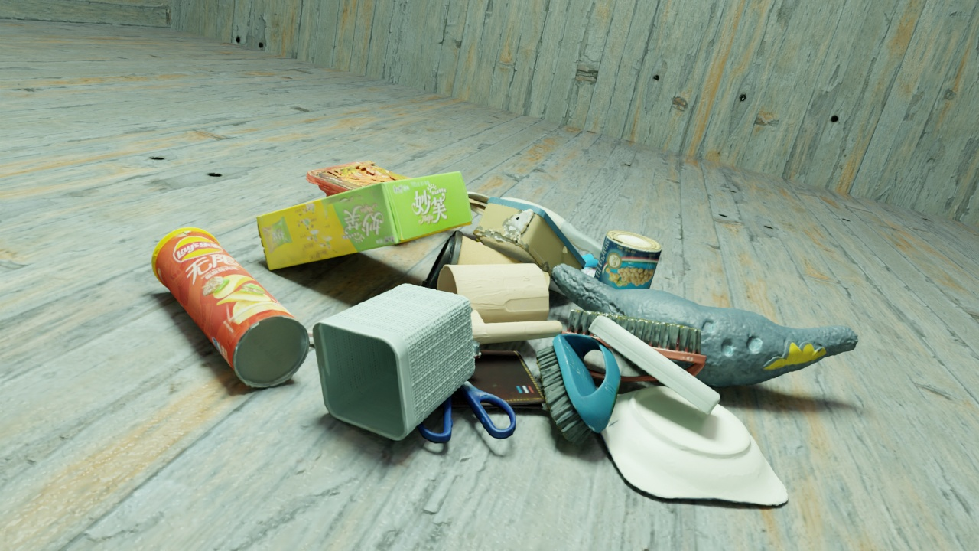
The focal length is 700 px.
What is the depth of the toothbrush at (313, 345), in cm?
67.8
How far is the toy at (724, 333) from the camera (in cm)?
80.2
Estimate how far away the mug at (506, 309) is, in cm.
75.2
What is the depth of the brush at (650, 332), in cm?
73.2
